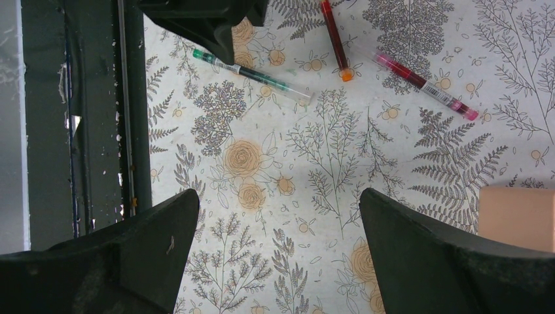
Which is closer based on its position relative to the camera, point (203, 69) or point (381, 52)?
point (381, 52)

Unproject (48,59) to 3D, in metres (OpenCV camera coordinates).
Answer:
(-0.283, -0.122, 0.341)

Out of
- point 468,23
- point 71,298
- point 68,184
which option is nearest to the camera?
point 71,298

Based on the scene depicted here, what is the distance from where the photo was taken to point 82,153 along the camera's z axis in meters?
0.33

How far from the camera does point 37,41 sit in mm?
345

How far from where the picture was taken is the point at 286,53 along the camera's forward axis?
0.31 meters

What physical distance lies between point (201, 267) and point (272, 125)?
17.3 cm

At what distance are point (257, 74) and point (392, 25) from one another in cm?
15.1

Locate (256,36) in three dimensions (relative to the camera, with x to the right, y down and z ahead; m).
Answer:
(-0.026, -0.137, 0.314)

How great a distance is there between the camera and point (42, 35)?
0.34m

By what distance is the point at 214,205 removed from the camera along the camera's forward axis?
308 mm

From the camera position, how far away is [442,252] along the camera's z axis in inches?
2.88

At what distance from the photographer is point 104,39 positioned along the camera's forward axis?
0.34 metres

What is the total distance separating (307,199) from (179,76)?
7.89 inches

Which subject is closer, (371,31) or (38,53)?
(371,31)

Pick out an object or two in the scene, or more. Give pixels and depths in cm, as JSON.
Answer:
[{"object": "pink pen", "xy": [425, 85], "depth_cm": 28.5}]

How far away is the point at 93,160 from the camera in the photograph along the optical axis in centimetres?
32.9

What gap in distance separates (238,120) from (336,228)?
15.5 centimetres
